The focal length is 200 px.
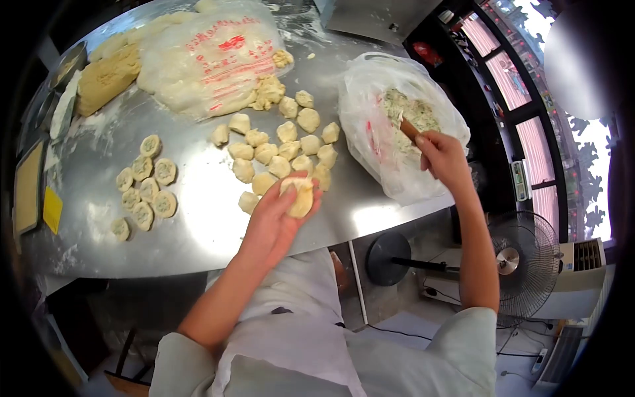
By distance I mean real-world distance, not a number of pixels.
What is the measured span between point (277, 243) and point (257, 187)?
0.169 metres

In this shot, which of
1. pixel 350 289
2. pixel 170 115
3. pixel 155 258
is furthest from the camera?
pixel 350 289

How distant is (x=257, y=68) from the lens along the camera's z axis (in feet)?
1.355

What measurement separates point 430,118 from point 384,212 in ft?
0.987

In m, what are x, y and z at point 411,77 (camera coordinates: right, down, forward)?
(0.251, -0.297, 0.416)

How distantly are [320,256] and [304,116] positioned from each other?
1.211 ft

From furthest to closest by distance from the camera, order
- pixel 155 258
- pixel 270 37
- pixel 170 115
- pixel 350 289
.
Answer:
pixel 350 289
pixel 270 37
pixel 170 115
pixel 155 258

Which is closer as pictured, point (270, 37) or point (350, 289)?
point (270, 37)

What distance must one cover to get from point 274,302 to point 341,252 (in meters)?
1.017

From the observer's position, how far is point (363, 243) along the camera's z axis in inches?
58.21

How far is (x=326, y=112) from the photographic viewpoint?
0.537 m

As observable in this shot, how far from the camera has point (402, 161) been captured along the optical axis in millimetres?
389

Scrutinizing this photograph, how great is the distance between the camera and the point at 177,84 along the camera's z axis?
351 millimetres

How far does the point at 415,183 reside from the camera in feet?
1.215

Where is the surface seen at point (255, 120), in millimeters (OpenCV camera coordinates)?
(-141, -174, 453)

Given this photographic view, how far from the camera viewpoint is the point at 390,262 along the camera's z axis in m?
1.428

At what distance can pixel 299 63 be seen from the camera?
1.696ft

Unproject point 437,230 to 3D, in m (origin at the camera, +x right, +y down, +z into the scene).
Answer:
(1.128, 0.336, 1.590)

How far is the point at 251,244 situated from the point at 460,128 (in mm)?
569

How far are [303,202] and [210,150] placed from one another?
25.9cm

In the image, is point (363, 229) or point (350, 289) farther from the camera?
point (350, 289)

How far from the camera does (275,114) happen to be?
18.66 inches

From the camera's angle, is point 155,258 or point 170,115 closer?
point 155,258
